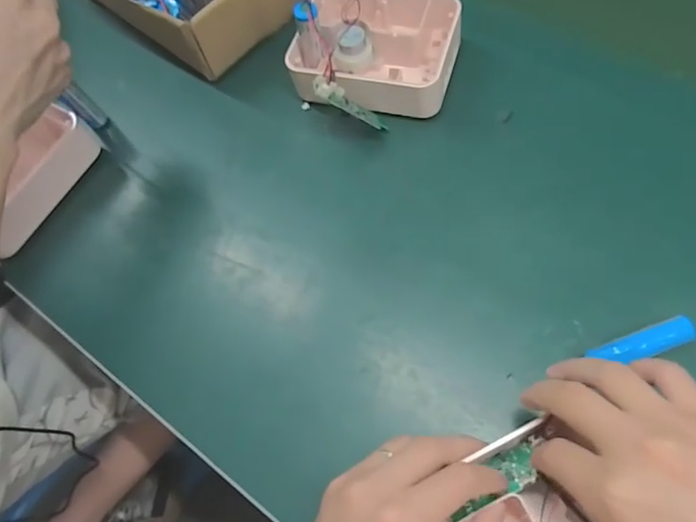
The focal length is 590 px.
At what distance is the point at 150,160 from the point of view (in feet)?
1.749

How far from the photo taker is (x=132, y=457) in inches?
30.33

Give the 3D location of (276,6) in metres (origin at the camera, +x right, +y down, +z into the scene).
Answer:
(-0.063, -0.226, 0.527)

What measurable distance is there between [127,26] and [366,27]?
0.238m

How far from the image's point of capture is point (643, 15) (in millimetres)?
498

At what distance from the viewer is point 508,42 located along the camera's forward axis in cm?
49.2

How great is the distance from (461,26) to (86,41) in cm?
36.4

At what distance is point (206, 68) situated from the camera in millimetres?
517

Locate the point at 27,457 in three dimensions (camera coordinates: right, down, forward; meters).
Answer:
(-0.323, 0.199, 0.621)

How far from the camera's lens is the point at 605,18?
498mm

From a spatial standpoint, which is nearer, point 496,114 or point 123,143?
point 496,114

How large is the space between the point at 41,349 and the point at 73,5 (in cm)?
35.3

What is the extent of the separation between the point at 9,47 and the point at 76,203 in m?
0.161

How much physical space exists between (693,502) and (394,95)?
339mm

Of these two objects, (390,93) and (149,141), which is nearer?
(390,93)

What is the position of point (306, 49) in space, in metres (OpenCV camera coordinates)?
(-0.033, -0.174, 0.485)

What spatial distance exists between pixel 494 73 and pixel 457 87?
3.3cm

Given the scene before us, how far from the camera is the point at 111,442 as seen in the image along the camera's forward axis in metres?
0.759

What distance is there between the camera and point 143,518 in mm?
876

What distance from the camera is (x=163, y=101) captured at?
21.43 inches
